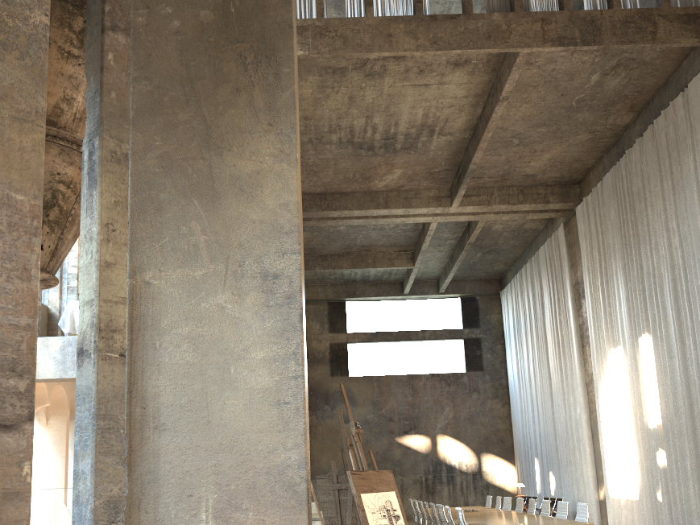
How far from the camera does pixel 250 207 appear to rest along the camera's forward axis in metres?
4.60

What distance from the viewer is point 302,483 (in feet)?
13.4

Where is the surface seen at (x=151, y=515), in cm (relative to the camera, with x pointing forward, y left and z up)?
(399, 117, -148)

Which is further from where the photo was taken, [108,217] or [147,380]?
[108,217]

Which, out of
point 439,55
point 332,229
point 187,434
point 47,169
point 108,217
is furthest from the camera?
point 332,229

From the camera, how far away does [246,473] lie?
4.08m

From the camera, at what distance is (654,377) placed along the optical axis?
15.2m

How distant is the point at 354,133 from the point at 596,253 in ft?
22.9

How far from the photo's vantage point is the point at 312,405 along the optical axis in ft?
90.2

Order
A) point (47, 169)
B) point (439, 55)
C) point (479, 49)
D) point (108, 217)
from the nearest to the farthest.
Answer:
point (108, 217), point (47, 169), point (479, 49), point (439, 55)

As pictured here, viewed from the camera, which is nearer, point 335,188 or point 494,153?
point 494,153

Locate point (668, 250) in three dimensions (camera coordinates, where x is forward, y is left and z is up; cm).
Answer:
(1467, -646, 23)

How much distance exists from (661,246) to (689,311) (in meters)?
1.76

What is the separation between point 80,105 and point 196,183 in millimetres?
3166

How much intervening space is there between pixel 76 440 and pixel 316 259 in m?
19.8

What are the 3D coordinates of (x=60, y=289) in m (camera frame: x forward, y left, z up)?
(13.94, 5.75, -0.53)

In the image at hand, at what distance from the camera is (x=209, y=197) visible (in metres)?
4.61

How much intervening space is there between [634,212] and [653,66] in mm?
3186

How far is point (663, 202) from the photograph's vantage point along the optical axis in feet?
49.1

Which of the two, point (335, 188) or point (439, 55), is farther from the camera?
point (335, 188)

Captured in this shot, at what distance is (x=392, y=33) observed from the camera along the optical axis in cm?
1300

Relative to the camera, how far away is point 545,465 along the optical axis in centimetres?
2265

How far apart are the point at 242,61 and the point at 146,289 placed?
5.47ft
